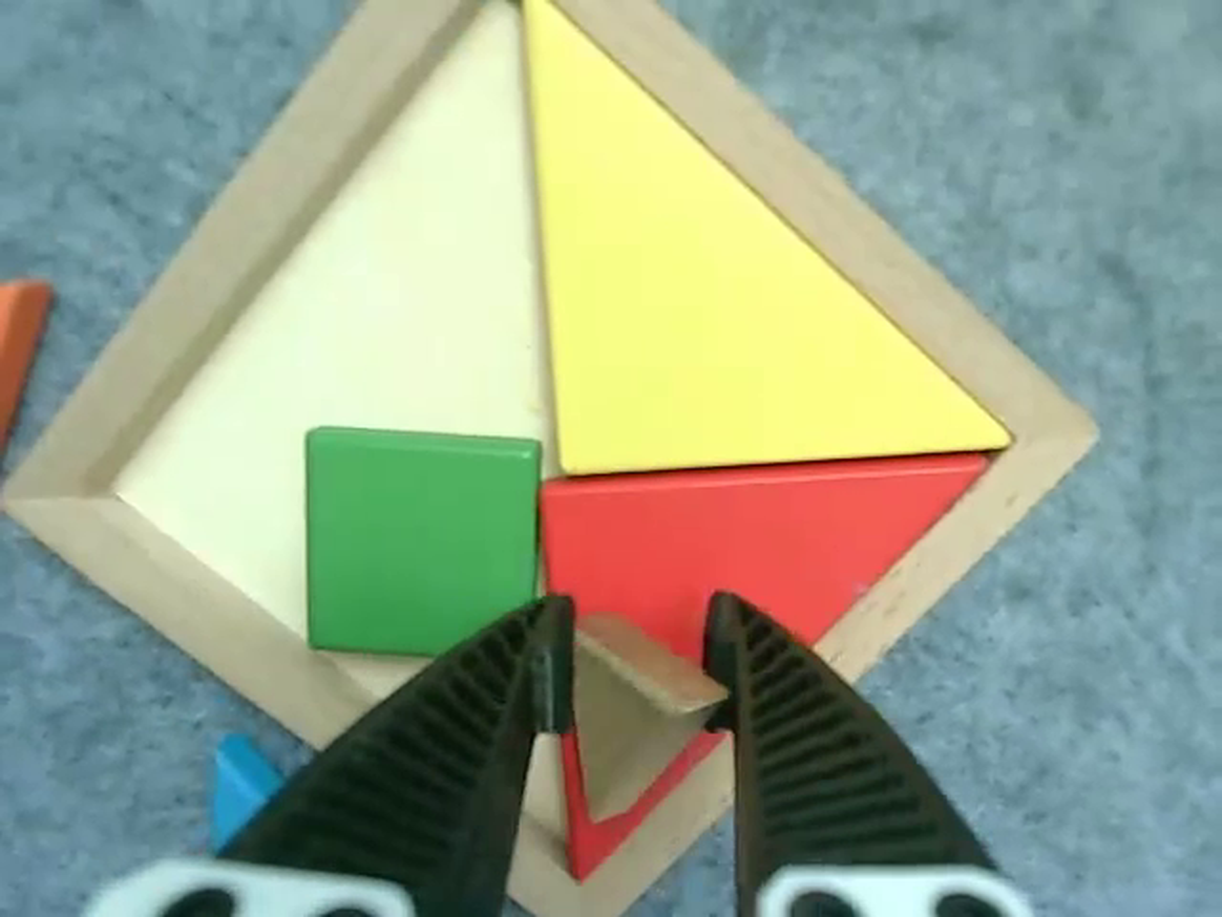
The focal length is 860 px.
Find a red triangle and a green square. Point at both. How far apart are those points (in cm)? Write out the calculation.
Red triangle: at (802, 526), depth ≈ 13.1 cm
Green square: at (424, 535), depth ≈ 13.3 cm
Difference in the image plane ≈ 5.8 cm
Depth difference = 13.3 − 13.1 = 0.2 cm
Total distance = √(difference in the image plane² + depth difference²) = √(5.8² + 0.2²) = 5.8 cm
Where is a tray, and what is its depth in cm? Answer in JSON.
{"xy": [233, 249], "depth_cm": 12.7}
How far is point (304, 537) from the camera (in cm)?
14.1
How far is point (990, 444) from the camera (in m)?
0.129
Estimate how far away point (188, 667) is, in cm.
14.8
